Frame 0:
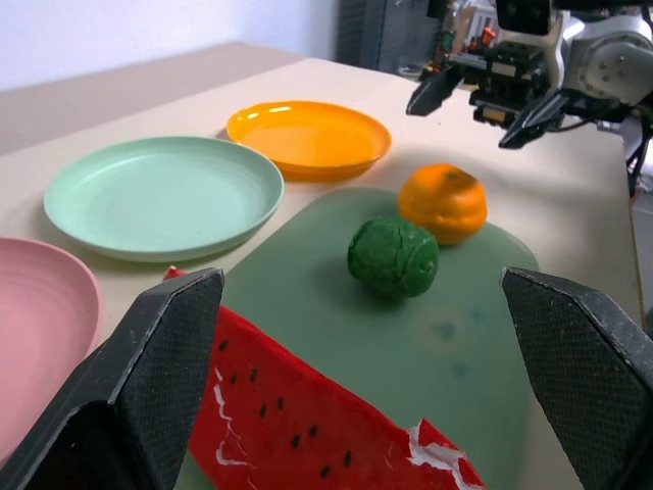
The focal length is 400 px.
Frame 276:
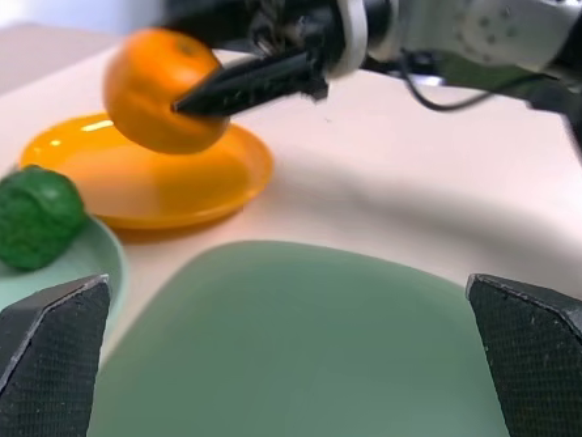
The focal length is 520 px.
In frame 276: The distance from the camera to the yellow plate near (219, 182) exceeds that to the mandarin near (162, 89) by 135 millimetres.
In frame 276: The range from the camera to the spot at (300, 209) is 395 millimetres.
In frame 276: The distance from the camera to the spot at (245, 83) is 280 millimetres.
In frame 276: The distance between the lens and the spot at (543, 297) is 82 millimetres.
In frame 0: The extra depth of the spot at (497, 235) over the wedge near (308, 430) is 203 millimetres.
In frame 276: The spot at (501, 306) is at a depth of 89 millimetres.
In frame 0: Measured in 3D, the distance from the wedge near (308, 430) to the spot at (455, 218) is 210 millimetres.
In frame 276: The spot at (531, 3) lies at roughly 299 millimetres from the camera.
